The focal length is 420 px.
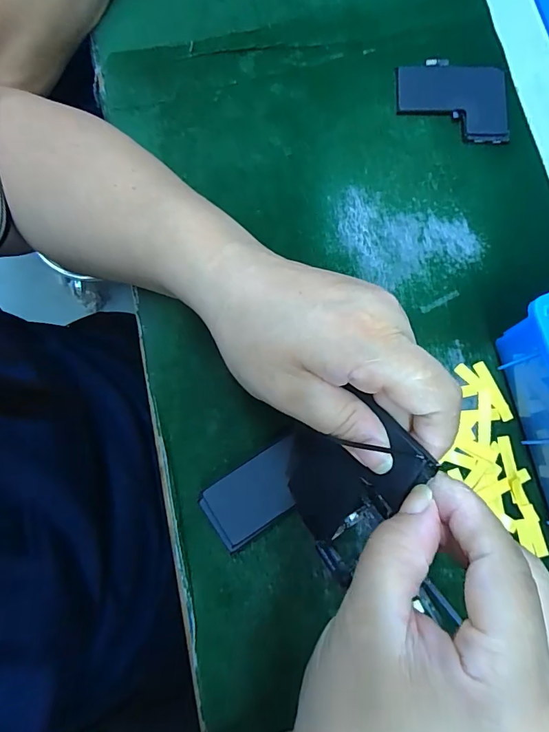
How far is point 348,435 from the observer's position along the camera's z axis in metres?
0.169

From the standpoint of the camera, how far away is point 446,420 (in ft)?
0.497

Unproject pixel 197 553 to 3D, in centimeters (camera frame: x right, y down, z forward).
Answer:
(-4.6, 11.2, 25.2)

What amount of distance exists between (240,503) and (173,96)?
0.954 feet

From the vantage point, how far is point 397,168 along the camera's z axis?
29.9cm

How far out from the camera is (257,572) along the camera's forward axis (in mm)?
250

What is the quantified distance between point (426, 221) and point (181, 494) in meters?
0.244

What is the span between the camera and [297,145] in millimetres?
302

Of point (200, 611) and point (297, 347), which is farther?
point (200, 611)

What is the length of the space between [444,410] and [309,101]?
268mm

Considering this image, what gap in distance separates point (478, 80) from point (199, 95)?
202 millimetres

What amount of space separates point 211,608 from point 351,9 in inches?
16.99

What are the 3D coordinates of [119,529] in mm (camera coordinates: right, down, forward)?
(-115, 121, 313)

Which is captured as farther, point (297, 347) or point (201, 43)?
point (201, 43)

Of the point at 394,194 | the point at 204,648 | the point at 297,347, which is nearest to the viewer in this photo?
the point at 297,347

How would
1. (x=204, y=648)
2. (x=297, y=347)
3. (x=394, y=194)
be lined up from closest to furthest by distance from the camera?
(x=297, y=347)
(x=204, y=648)
(x=394, y=194)

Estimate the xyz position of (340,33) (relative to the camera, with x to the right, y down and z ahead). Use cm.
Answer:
(5.0, -24.9, 31.6)

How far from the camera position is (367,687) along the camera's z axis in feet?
0.390

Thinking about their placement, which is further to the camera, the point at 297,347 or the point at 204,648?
the point at 204,648

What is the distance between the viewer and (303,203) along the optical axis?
0.975 feet

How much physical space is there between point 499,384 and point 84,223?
0.856 ft

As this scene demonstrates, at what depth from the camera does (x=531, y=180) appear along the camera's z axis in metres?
0.296

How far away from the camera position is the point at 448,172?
0.297 metres
